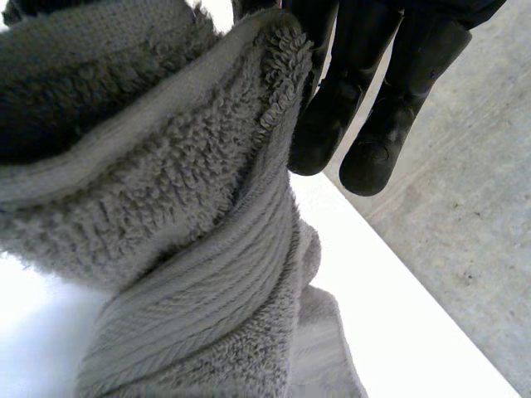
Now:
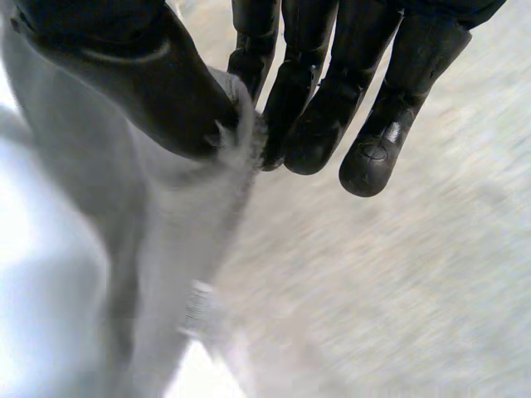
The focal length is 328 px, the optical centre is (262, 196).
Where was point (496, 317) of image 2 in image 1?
out of view
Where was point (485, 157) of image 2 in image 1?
out of view
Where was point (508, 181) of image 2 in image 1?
out of view
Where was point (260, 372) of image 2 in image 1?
[502, 329]
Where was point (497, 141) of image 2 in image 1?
out of view
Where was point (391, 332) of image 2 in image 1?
out of view
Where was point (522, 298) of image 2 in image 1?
out of view
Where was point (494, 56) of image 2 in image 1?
out of view
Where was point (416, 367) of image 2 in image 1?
out of view
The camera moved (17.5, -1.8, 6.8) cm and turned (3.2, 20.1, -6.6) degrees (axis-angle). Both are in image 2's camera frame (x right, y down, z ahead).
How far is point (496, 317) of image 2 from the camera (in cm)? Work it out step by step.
Match in image 1: out of view, so can't triangulate
Depth ~ 50.5 cm
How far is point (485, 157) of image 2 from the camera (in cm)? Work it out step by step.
Match in image 1: out of view, so can't triangulate
Depth ~ 55.0 cm
